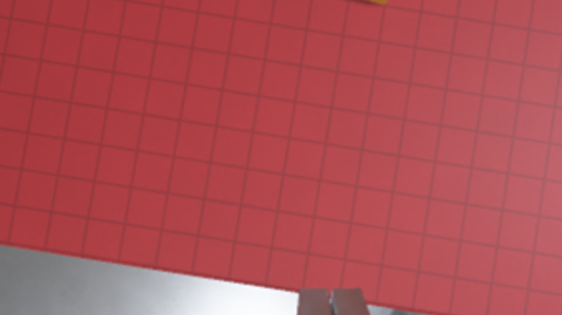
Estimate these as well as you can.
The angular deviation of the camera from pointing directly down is 5°.
